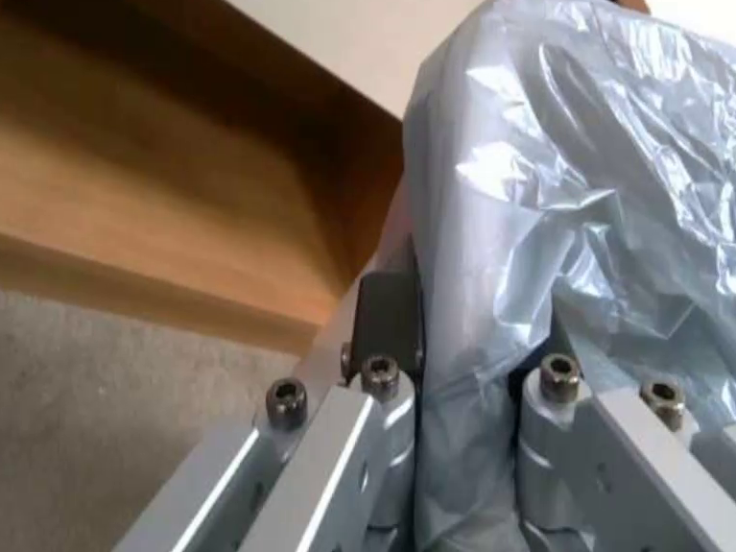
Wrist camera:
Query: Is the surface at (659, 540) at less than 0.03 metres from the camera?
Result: No
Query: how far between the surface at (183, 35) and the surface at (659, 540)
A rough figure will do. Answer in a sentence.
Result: The vector from the surface at (183, 35) to the surface at (659, 540) has a length of 66 centimetres.
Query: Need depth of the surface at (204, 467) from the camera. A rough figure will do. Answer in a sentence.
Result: Measured from the camera, the surface at (204, 467) is 8 centimetres away.
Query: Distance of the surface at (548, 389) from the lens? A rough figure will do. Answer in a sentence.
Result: In this image, the depth of the surface at (548, 389) is roughly 9 centimetres.
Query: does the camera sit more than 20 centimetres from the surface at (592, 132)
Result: No
